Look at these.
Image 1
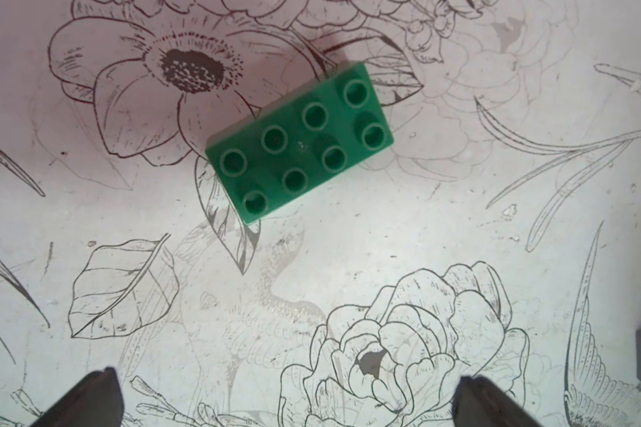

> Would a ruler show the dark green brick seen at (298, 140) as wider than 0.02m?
yep
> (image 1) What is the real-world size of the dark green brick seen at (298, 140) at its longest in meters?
0.063m
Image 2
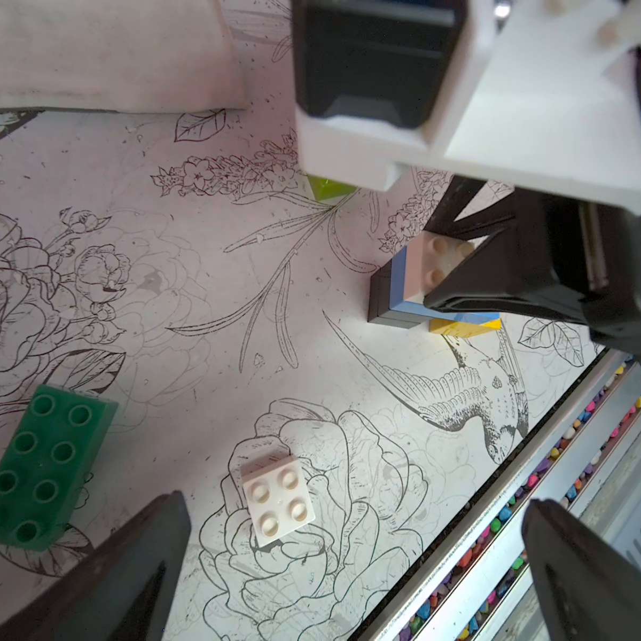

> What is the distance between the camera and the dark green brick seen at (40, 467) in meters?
0.164m
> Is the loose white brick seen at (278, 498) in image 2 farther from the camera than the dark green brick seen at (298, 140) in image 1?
yep
